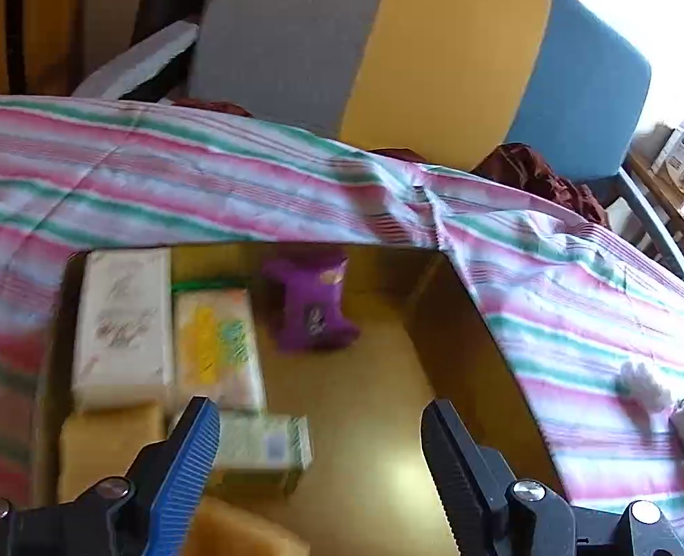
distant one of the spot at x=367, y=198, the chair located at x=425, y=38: The chair located at x=425, y=38.
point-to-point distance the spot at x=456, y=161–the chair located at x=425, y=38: 30 cm.
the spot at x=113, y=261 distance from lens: 23 cm.
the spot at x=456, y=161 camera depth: 97 cm.
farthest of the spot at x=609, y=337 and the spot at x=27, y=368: The spot at x=609, y=337.
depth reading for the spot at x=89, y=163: 37 cm.
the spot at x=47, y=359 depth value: 18 cm.
